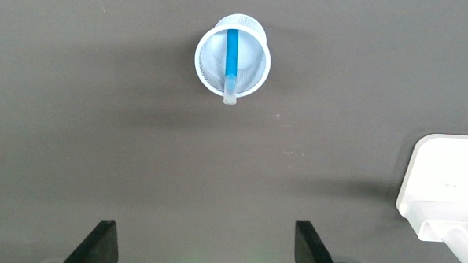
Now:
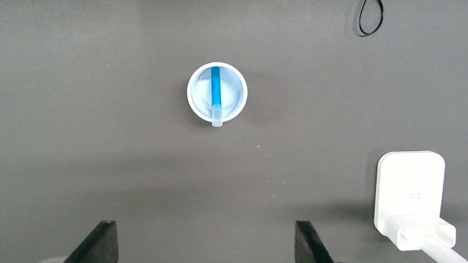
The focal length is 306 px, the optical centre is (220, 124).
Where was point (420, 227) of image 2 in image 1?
[449, 221]
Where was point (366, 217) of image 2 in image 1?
[388, 197]
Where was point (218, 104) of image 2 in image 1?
[232, 75]
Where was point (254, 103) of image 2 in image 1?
[278, 67]
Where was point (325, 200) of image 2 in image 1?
[345, 176]
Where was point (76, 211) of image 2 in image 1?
[79, 165]
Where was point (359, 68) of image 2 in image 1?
[420, 30]
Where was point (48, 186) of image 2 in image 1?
[48, 138]
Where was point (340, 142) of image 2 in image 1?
[376, 118]
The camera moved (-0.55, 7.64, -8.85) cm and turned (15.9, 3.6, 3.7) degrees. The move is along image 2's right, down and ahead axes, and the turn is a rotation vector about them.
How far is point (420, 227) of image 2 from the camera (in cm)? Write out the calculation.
Match in image 1: (449, 221)
Lens distortion: small
Without the rotation = (449, 221) rotated by (-15.9, -3.6, -3.7) degrees = (456, 302)
Disparity in y = 302 - 227 = 75 px
Pixels from centre = 302 - 124 = 178 px
Depth = (focal length × move down - pixels from centre × move ahead) / disparity = (306 × 7.64 - 178 × (-8.85)) / 75 = (2337.84 - (-1575.3)) / 75 = 3913.14 / 75 = 52.2 cm
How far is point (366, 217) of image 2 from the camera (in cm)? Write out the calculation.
Match in image 1: (388, 197)
Lens distortion: small
Without the rotation = (388, 197) rotated by (-15.9, -3.6, -3.7) degrees = (387, 279)
Disparity in y = 279 - 217 = 62 px
Pixels from centre = 279 - 124 = 155 px
Depth = (focal length × move down - pixels from centre × move ahead) / disparity = (306 × 7.64 - 155 × (-8.85)) / 62 = (2337.84 - (-1371.75)) / 62 = 3709.59 / 62 = 59.8 cm
